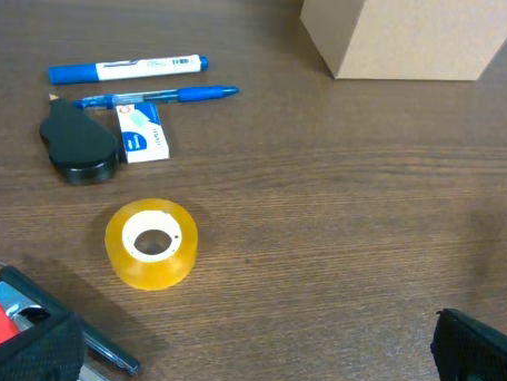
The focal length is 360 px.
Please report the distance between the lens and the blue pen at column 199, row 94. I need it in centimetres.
32.1 centimeters
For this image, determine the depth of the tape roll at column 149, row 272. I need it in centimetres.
20.7 centimeters
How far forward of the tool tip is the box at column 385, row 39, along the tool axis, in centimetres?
32.4 centimeters
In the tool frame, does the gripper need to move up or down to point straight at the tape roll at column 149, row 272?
Down
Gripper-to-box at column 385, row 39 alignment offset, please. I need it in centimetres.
12.2 centimeters right; 5.9 centimeters up
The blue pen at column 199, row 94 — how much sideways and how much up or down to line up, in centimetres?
5.7 centimeters left; 1.6 centimeters up
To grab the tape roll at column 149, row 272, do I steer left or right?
Left
